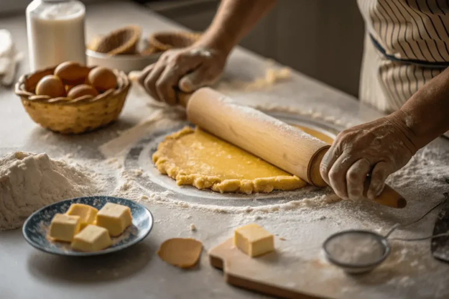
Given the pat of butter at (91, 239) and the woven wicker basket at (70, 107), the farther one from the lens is the woven wicker basket.
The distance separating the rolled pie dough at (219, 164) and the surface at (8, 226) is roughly 1.1 ft.
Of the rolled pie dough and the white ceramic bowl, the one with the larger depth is the white ceramic bowl.
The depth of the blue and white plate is 3.5 ft.
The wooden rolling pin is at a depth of 4.2 ft.
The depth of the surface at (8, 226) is 3.8 ft.
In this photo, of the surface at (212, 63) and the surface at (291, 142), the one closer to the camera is the surface at (291, 142).
